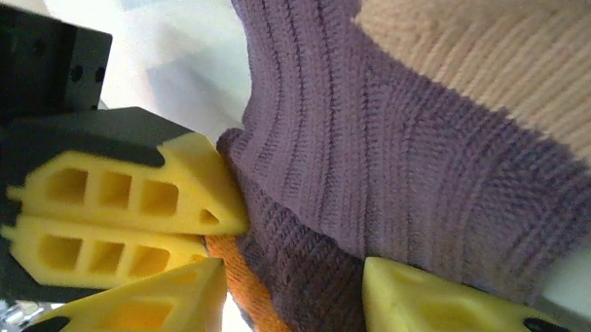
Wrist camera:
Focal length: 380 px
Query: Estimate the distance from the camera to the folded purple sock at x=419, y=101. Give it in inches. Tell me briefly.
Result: About 3 inches.
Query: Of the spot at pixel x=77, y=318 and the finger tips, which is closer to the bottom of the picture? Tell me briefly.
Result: The spot at pixel x=77, y=318 is closer to the bottom edge than the finger tips.
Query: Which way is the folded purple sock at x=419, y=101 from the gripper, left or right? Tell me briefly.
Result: For the folded purple sock at x=419, y=101, it's right.
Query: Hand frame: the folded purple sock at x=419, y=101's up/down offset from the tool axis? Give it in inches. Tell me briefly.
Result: Moving 2 inches up aligns it.
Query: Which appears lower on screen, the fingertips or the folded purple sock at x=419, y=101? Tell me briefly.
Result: In the picture, the fingertips appear lower than the folded purple sock at x=419, y=101.
